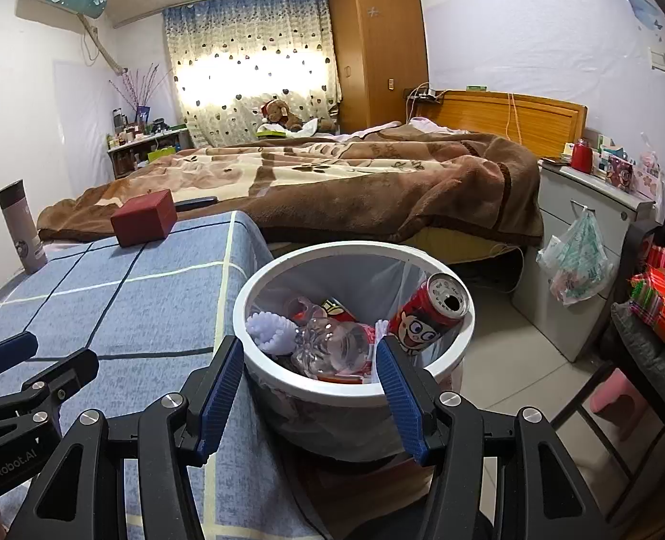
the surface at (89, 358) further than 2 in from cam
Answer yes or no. yes
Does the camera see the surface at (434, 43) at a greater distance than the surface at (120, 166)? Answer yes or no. no
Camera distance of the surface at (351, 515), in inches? approximately 14.2 in
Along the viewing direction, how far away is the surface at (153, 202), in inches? approximately 17.2 in
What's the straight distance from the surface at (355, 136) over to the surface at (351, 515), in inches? approximately 79.1 in
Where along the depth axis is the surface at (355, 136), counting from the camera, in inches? approximately 73.8 in
